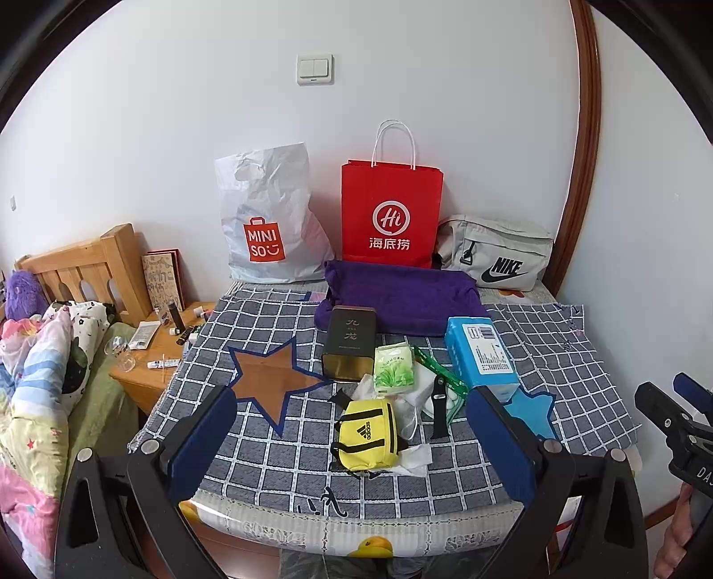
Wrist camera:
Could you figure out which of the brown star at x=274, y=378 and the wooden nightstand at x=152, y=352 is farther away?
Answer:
the wooden nightstand
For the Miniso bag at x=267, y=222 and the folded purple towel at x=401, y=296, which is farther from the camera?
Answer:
the folded purple towel
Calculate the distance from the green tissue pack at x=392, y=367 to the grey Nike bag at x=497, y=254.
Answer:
17.9 inches
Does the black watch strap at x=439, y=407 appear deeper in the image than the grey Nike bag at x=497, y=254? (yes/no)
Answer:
no
